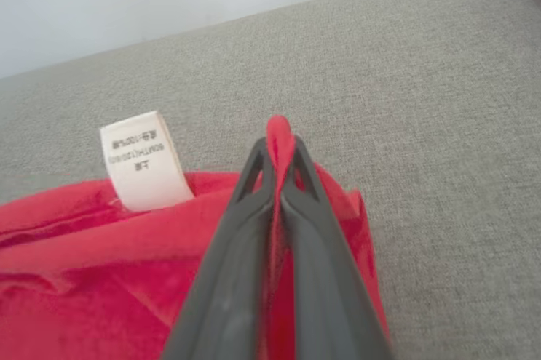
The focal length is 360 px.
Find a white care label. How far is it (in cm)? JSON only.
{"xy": [143, 160], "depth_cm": 12.0}
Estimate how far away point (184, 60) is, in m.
0.30
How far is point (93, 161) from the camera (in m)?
0.22
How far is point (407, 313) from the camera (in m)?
0.13
